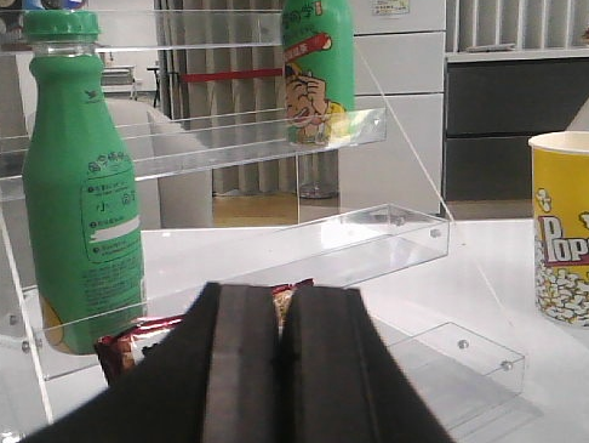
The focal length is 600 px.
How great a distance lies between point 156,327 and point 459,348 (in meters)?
0.32

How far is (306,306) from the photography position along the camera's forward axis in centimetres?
10.5

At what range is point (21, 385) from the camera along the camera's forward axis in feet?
1.72

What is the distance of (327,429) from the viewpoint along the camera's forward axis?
0.07 m

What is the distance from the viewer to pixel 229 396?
0.266 ft

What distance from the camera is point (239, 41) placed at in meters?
0.55

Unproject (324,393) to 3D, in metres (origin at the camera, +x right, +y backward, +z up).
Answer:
(0.004, -0.081, -0.023)

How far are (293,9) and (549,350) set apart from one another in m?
0.38

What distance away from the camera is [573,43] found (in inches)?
115.45

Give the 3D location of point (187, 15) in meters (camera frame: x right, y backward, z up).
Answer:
(-0.093, -0.509, 0.178)

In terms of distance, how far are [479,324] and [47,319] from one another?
417 millimetres

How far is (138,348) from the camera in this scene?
331mm

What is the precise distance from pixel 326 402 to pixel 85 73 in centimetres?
30.5

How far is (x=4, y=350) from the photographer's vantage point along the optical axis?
582 millimetres

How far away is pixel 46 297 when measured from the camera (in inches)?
14.34

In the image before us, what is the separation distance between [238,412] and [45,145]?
0.988 ft

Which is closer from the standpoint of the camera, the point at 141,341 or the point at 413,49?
the point at 141,341

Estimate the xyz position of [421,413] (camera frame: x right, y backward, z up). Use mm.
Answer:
(17, -80, -25)

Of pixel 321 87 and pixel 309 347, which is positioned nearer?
pixel 309 347

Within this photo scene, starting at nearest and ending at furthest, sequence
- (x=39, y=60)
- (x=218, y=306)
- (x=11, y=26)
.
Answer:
(x=218, y=306)
(x=39, y=60)
(x=11, y=26)

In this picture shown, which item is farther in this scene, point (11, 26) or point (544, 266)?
point (544, 266)

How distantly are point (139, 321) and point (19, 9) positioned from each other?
0.26 m

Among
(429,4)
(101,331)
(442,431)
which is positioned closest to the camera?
(442,431)
